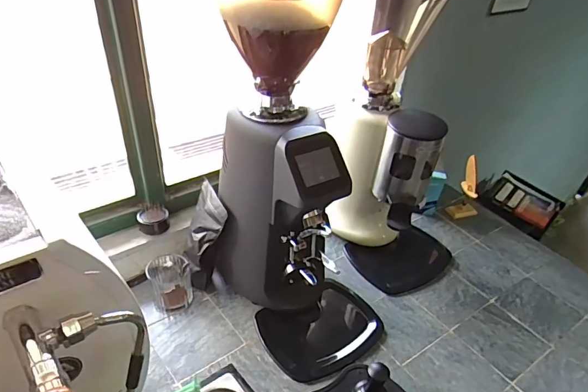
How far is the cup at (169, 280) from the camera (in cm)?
87.7
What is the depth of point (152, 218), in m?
0.886
